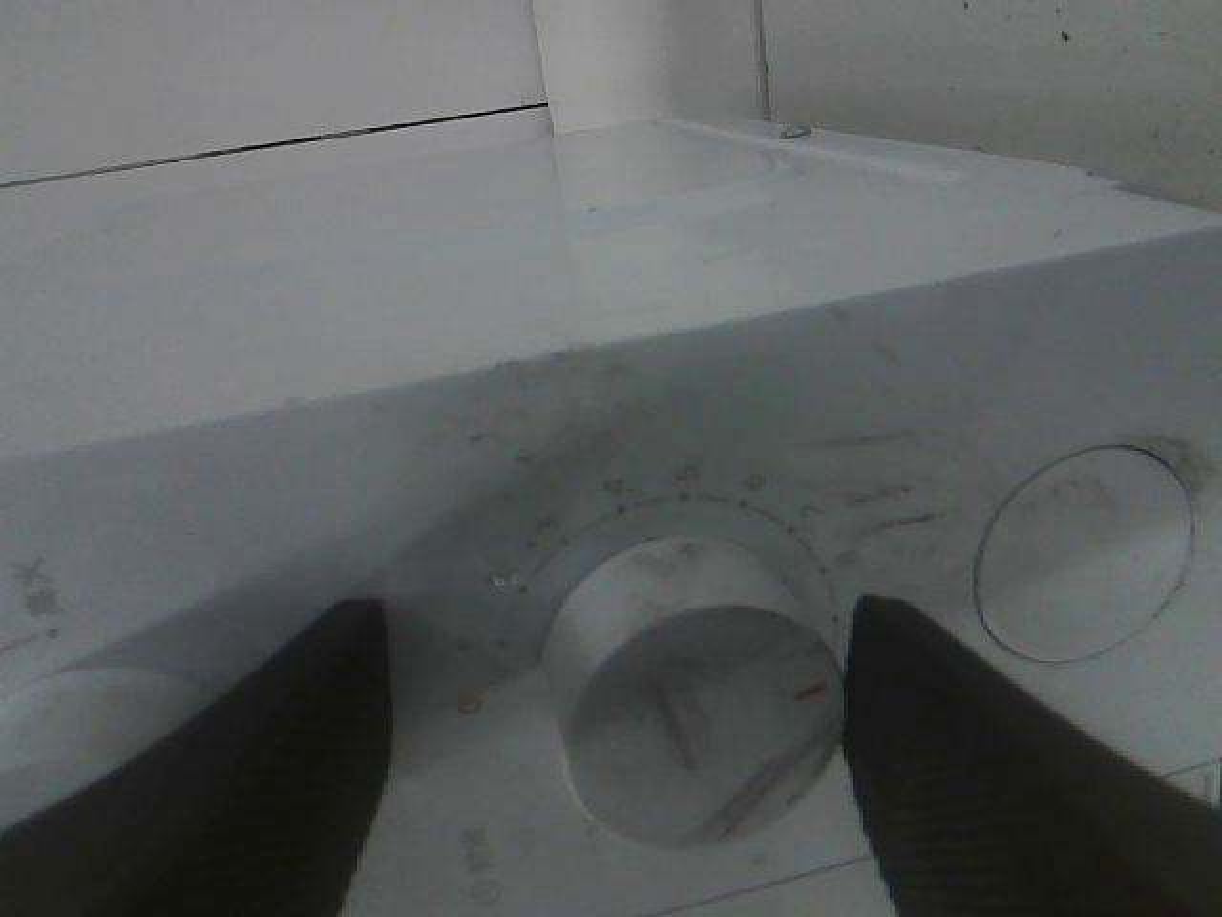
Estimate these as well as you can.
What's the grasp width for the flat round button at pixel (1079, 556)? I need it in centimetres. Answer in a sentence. Width-wise, the flat round button at pixel (1079, 556) comes in at 3.5 cm.
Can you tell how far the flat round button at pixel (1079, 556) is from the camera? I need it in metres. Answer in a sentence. In camera coordinates, the flat round button at pixel (1079, 556) has a depth of 0.141 m.
